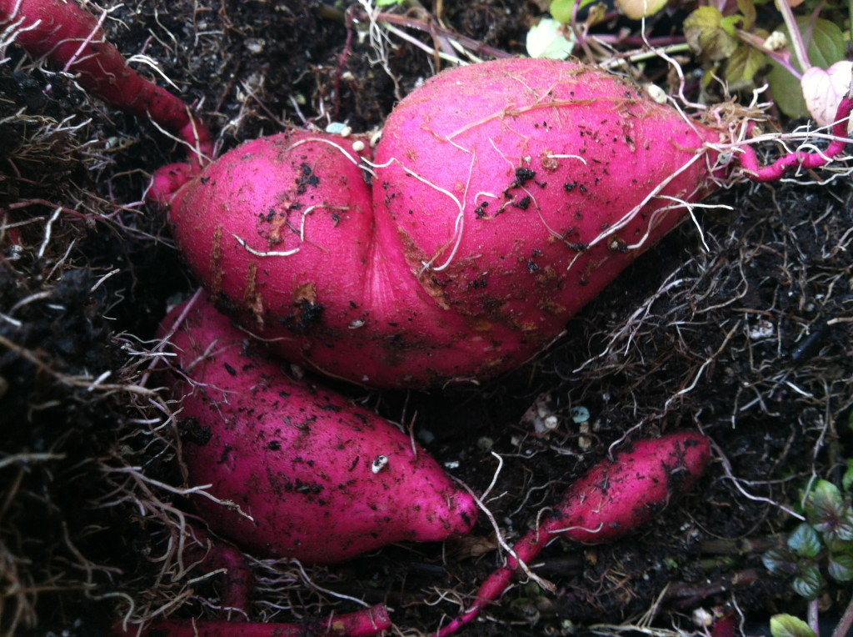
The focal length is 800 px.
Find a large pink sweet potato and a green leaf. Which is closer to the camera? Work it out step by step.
Large pink sweet potato: at (441, 222), depth ≈ 21.6 cm
Green leaf: at (786, 92), depth ≈ 26.2 cm
Compare the depths: 21.6 < 26.2
Closer to the camera: large pink sweet potato
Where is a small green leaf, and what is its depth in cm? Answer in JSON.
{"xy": [709, 34], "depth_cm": 26.2}
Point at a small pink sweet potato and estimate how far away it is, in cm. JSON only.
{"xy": [297, 454], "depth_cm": 23.2}
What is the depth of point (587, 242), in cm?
22.1
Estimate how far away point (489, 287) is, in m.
0.220
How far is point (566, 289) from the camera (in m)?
0.229
